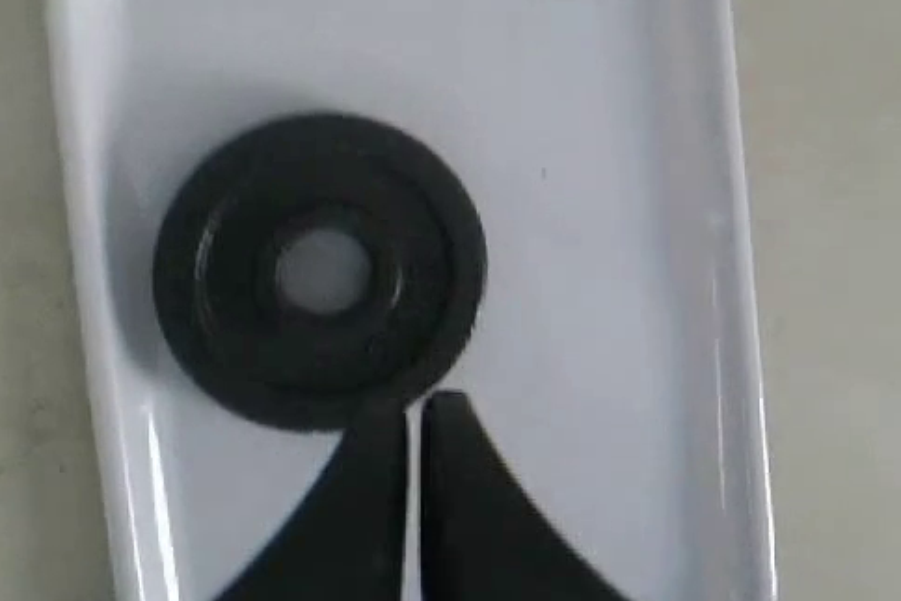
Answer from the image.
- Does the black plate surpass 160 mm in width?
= no
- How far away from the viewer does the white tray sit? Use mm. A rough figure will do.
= 279
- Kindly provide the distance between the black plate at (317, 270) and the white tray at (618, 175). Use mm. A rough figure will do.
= 96
